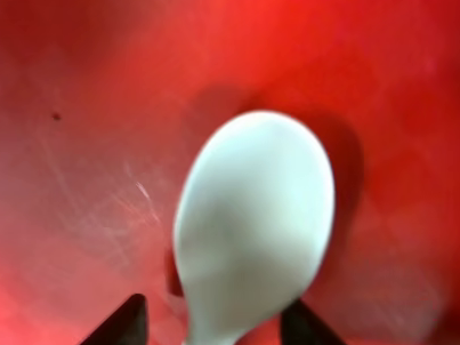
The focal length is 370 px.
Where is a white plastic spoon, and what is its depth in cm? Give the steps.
Location: (257, 200)
Opposite edges: (174, 245), (324, 249)
Size in the image = sqrt((324 - 174)**2 + (249 - 245)**2) = 150 px
Physical size ~ 3.4 cm
Distance from the camera = focal length * physical size / size in the image = 370 * 3.4 / 150 = 8.4 cm
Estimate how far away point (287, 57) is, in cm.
7.4
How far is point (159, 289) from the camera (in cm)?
10.4
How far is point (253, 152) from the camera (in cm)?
7.6
